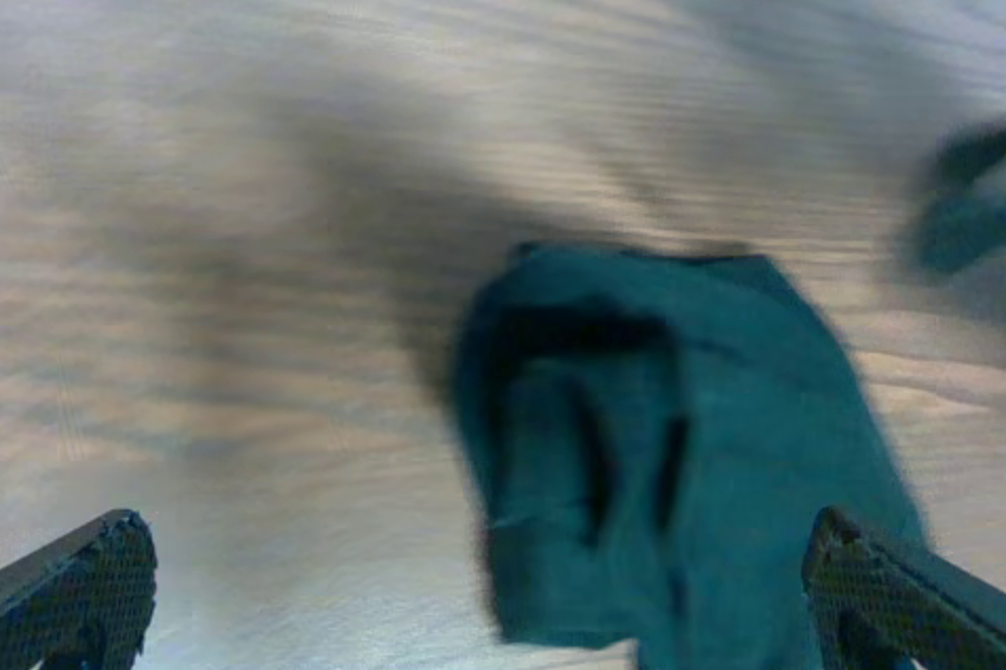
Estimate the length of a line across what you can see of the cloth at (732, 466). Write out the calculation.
Actual span ≈ 16.7 cm
Endpoints: (467, 455), (897, 474)
Span in the image = √((897 - 467)² + (474 - 455)²) = 430 px
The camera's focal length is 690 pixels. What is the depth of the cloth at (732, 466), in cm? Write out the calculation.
Distance = focal length · actual span / span in the image = 690 · 16.7 / 430 = 26.8 cm
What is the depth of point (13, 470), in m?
0.222
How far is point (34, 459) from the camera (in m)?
0.225
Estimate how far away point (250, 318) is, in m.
0.257
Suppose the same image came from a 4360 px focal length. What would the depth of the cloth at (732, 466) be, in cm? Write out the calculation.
Distance = focal length · actual span / span in the image = 4360 · 16.7 / 430 = 169.3 cm
